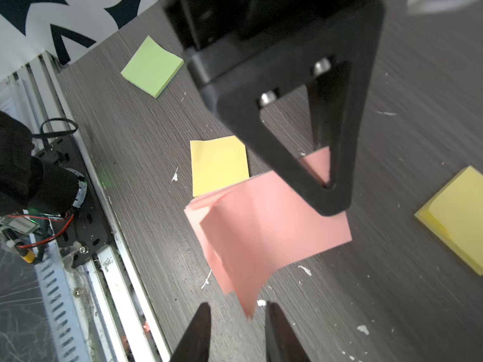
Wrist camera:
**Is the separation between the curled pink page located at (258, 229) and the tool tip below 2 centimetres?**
No

